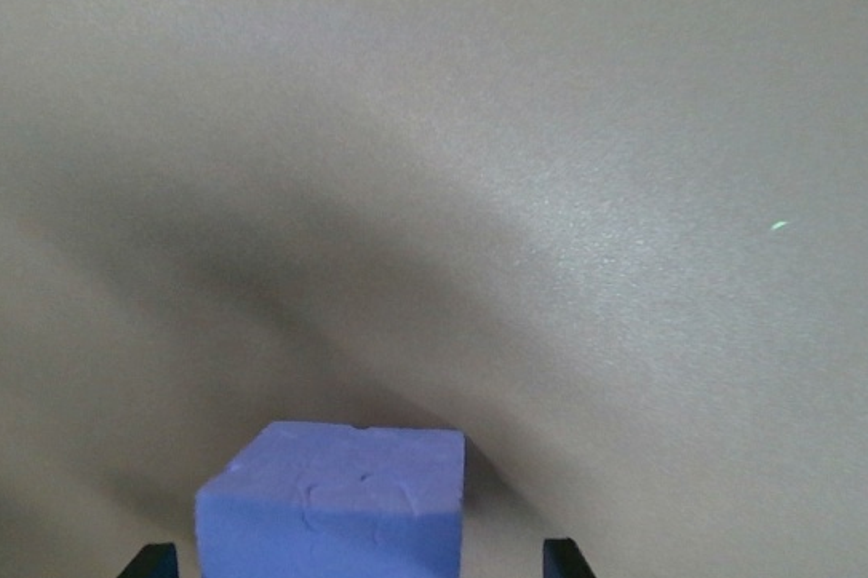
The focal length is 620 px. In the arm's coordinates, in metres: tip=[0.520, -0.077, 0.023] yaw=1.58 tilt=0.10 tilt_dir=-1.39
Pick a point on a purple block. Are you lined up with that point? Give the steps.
Purple block: at (334, 562)
Spot straight below the gripper: (363, 548)
Gap right in the picture ≈ 0.000 m
Gap up in the picture ≈ 0.014 m, after correcting for the viewing angle (in raw pixels, the point is below the landing spot)
Picture right, in the arm's axes = (cos(yaw), sin(yaw)) = (cos(1.58), sin(1.58)) = (-0.009, 1.000)
Picture up, in the arm's axes = (-sin(yaw), cos(yaw)) = (-1.000, -0.009)
Move = gap right · picture right + gap up · picture up = 0.000 · (-0.009, 1.000) + 0.014 · (-1.000, -0.009) = (-0.014, 0.000) m
Target = tip + move = (0.520, -0.077) + (-0.014, 0.000) = (0.506, -0.077) m
Length of the move = √((-0.014)² + 0.000²) = 0.014 m
Lined up (within 0.02 m)? 0.014 < 0.02, so yes
